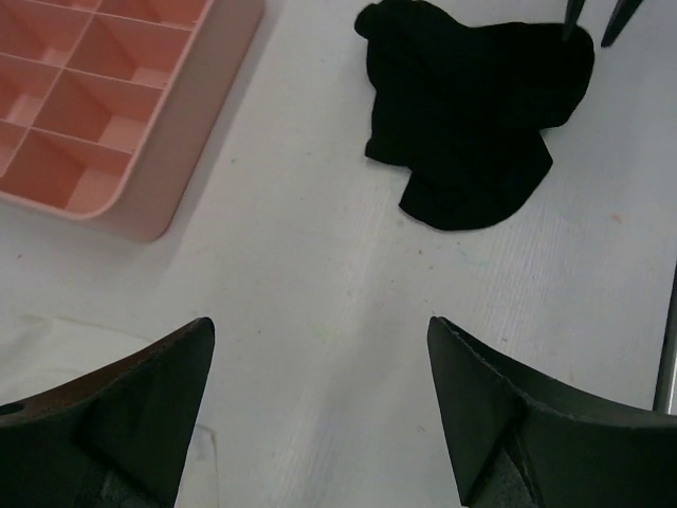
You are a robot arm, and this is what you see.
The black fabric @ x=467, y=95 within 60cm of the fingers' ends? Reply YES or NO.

YES.

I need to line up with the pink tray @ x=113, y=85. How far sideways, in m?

0.185m to the left.

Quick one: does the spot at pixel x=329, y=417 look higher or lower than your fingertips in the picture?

Lower.

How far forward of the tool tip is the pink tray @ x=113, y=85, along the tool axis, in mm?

258mm.

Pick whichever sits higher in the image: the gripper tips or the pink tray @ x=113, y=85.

The pink tray @ x=113, y=85.

